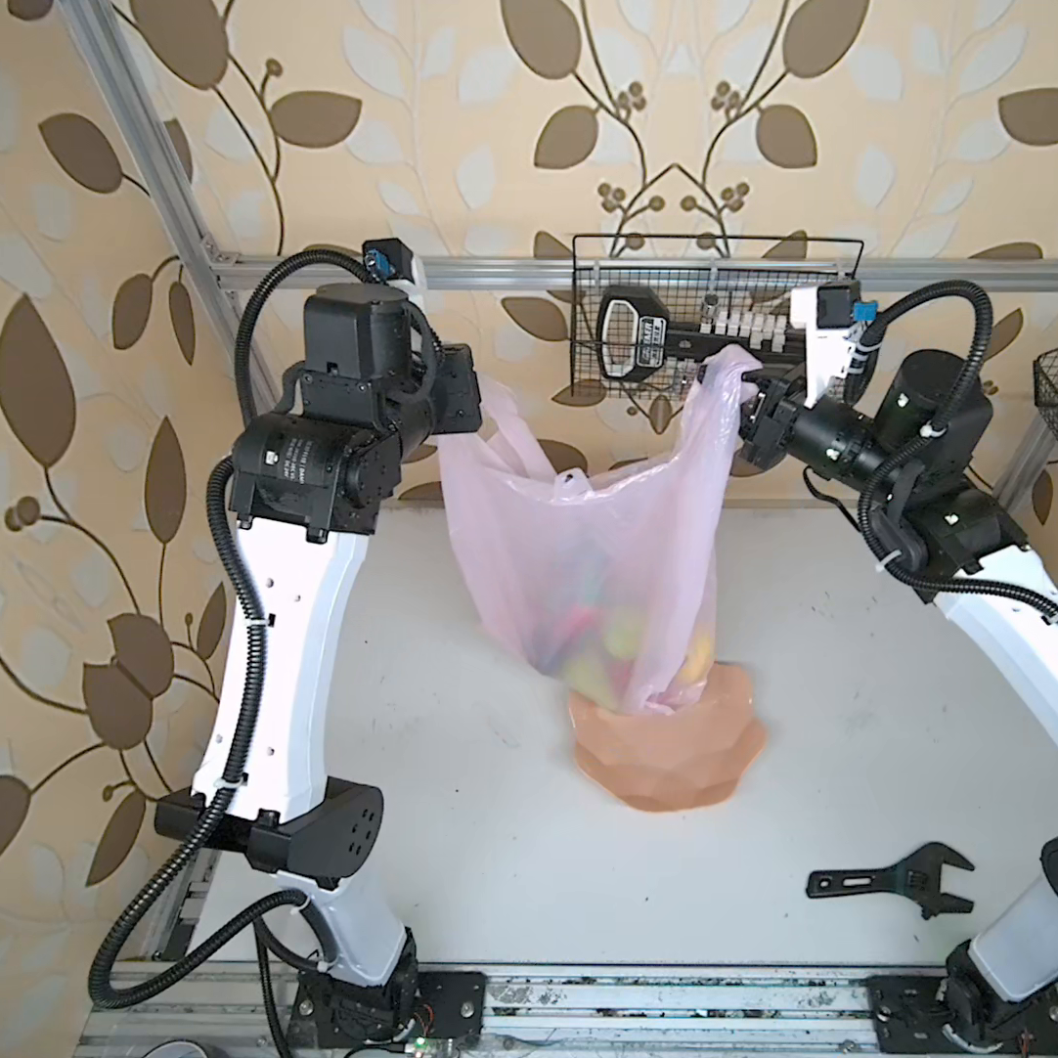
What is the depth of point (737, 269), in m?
0.91
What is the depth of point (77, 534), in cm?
73.7
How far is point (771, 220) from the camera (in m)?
0.89
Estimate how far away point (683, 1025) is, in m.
0.75
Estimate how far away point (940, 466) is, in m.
0.52
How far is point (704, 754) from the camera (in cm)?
91.9
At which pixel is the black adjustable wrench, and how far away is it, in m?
(919, 872), 0.834 m
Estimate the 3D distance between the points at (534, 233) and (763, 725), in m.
0.71
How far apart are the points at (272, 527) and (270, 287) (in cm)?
22.7
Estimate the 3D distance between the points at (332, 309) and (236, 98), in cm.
58.2
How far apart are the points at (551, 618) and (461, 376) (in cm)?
33.5
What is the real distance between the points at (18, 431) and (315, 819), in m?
0.50
